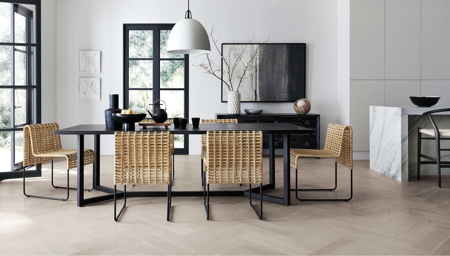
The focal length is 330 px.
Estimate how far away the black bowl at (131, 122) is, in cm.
318.9
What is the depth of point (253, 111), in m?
5.902
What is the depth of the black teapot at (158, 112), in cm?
350.2
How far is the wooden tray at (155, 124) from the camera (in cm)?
342.4
